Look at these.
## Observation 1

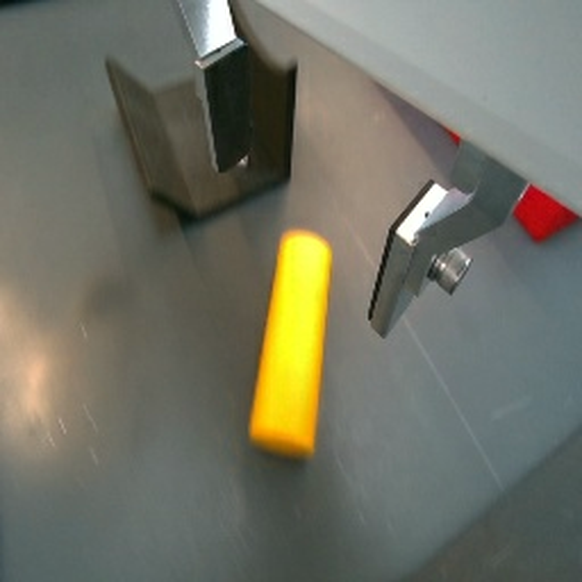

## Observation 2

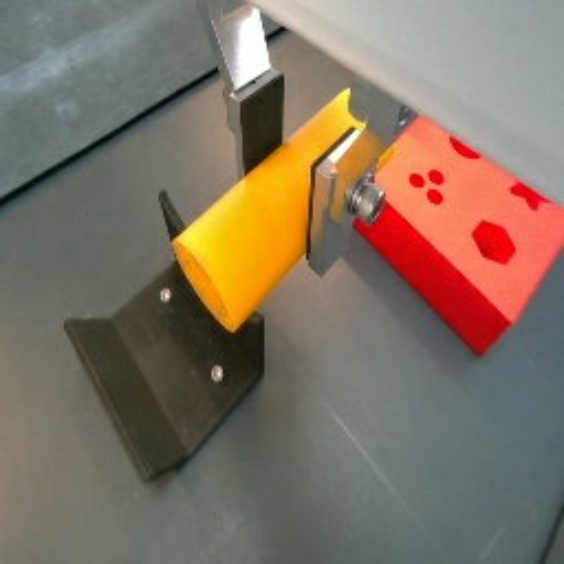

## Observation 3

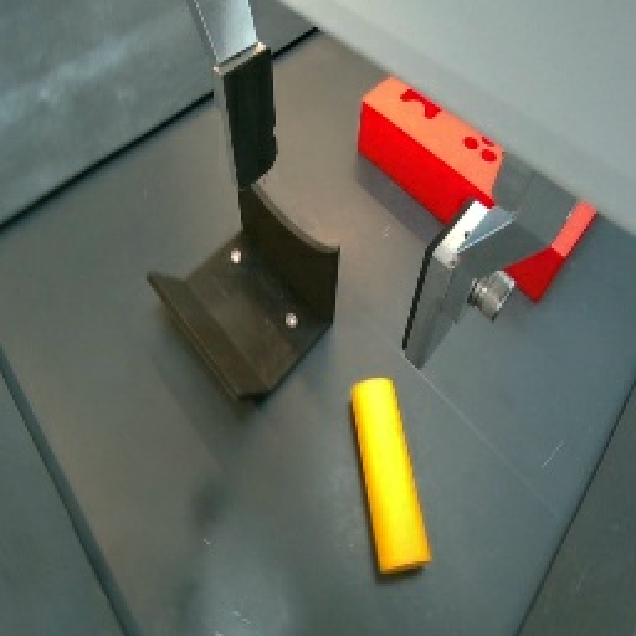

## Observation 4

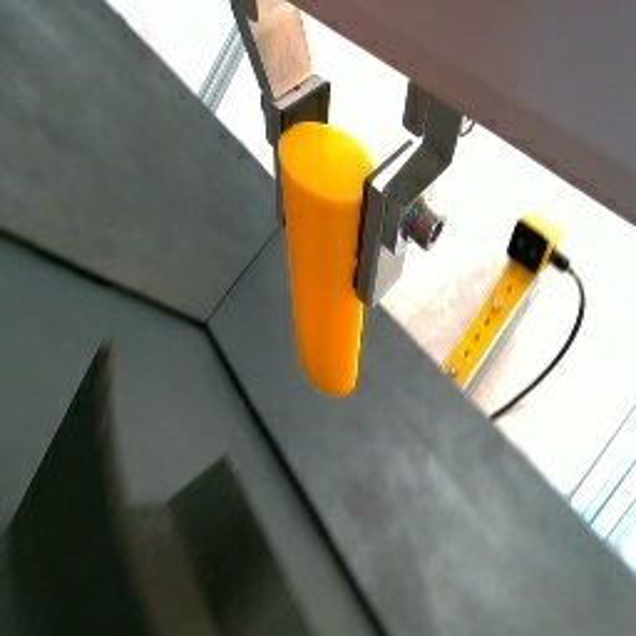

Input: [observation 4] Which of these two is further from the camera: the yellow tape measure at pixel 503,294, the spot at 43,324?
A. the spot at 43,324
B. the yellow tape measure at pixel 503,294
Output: B
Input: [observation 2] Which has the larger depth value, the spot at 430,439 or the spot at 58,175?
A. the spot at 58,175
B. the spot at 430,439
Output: A
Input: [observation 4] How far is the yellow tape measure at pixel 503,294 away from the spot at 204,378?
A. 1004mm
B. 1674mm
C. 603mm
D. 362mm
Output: D
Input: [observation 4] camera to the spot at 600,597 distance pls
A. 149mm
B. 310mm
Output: B
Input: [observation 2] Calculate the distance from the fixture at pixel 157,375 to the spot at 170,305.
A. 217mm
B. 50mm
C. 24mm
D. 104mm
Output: B
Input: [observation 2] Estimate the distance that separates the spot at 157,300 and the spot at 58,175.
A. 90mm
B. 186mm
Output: B
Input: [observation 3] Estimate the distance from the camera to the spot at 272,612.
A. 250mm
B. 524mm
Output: A
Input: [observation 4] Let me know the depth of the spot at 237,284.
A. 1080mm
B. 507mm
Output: B
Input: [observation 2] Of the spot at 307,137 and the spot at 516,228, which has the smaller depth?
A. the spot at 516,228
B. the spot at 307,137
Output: B
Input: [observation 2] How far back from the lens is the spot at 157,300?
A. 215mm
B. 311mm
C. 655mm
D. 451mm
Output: B
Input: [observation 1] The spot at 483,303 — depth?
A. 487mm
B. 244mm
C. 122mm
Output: B
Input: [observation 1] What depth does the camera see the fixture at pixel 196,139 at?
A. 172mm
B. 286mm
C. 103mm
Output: B
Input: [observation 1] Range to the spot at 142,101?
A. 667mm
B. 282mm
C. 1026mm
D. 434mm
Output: B
